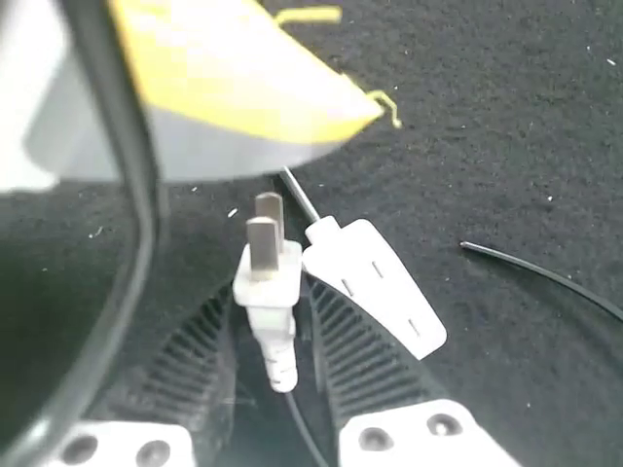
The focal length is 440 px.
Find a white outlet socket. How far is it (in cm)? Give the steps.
Pixel: (380, 286)
Edge pixels: (311, 225), (446, 332)
Size in pixels = sqrt((446 - 311)^2 + (332 - 225)^2) = 172 px
True size ≈ 5.8 cm
Depth = focal length * true size / size in pixels = 440 * 5.8 / 172 = 14.8 cm
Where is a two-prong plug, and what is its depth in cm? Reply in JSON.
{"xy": [265, 282], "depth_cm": 11.0}
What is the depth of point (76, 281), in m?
0.149
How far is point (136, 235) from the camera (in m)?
0.155
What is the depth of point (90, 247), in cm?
15.2
